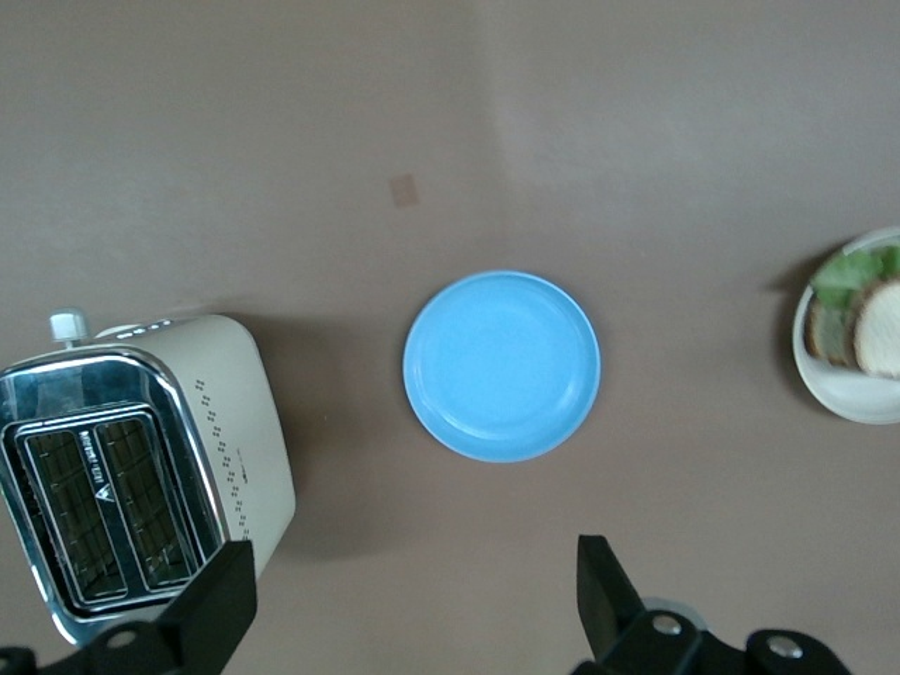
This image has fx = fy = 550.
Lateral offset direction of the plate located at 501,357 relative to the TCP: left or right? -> The lateral correction needed for the plate located at 501,357 is to the right.
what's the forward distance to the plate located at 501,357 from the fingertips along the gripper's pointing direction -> The approach-axis offset between the TCP and the plate located at 501,357 is 402 mm.
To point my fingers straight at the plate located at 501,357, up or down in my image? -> Pointing the TCP at the plate located at 501,357 means moving it in the image up.
